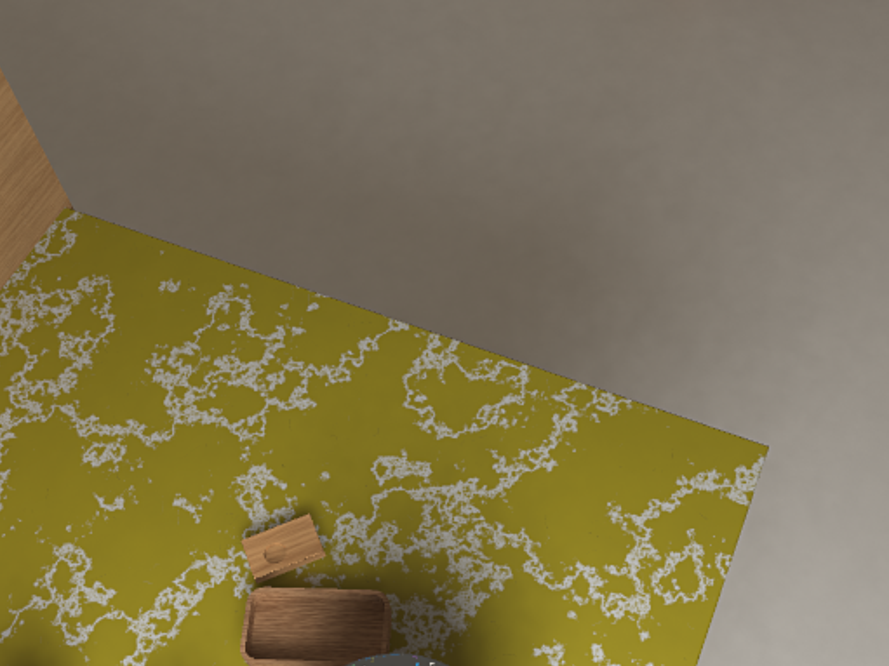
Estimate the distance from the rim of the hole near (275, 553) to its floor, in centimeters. Approx. 0.6 centimetres
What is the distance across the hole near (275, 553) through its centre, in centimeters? Approx. 2.5 centimetres
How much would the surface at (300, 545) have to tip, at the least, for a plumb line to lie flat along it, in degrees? Approx. 90 deg
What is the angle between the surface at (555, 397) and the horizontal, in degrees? Approx. 0 deg
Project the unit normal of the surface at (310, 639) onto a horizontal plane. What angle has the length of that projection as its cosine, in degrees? Approx. 90 deg
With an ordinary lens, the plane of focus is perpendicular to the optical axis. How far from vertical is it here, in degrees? Approx. 56 deg
